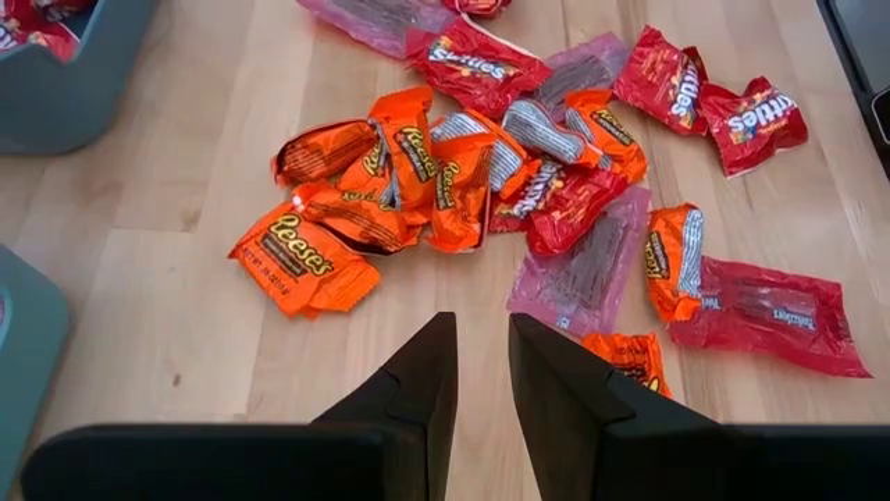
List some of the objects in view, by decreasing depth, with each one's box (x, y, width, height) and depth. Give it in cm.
red licorice packet: [613, 26, 95, 109], 32.3 cm
red licorice packet: [701, 77, 107, 100], 30.7 cm
red candy packet: [407, 15, 144, 103], 30.5 cm
orange candy packet: [566, 89, 82, 95], 30.0 cm
red candy packet: [527, 166, 102, 90], 27.2 cm
red candy packet: [488, 160, 77, 72], 27.1 cm
orange candy packet: [270, 120, 108, 66], 26.5 cm
red licorice packet: [669, 256, 203, 121], 26.3 cm
orange candy packet: [645, 203, 59, 118], 26.2 cm
orange candy packet: [427, 134, 69, 119], 25.7 cm
orange candy packet: [370, 86, 68, 124], 25.5 cm
orange candy packet: [293, 181, 130, 74], 24.6 cm
orange candy packet: [228, 202, 152, 115], 24.3 cm
orange candy packet: [581, 333, 91, 65], 23.6 cm
blue-gray plastic bin: [0, 0, 157, 154], 23.4 cm
blue-gray plastic bin: [0, 245, 70, 255], 20.0 cm

